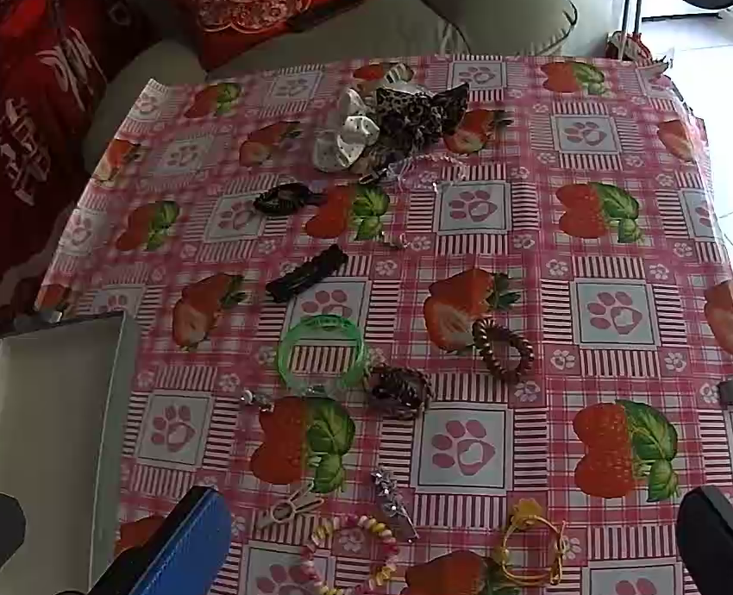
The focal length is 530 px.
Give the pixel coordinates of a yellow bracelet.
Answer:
(533, 551)

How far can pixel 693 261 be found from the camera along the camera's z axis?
43.0cm

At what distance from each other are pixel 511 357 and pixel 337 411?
14.7cm

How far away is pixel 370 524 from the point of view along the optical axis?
0.358 metres

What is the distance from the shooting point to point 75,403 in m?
0.476

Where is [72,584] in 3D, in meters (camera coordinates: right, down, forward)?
(-0.276, 0.242, 0.371)

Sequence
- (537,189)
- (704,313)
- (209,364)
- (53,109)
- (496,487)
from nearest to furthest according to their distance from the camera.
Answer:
(496,487)
(704,313)
(209,364)
(537,189)
(53,109)

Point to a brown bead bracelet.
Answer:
(505, 348)

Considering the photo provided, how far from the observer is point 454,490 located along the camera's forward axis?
1.194 feet

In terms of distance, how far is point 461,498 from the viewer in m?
0.359

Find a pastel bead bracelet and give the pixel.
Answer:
[350, 555]

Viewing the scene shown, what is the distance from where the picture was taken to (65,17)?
112.4 cm

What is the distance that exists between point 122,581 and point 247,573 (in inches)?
12.84

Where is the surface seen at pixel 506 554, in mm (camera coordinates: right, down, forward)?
(93, 178, 326)

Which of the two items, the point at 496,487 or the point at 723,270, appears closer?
the point at 496,487

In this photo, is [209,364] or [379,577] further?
[209,364]

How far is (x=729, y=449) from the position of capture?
331mm

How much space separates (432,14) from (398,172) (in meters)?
0.572

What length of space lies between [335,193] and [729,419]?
0.441 metres

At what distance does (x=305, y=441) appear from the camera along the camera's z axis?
41.2 cm
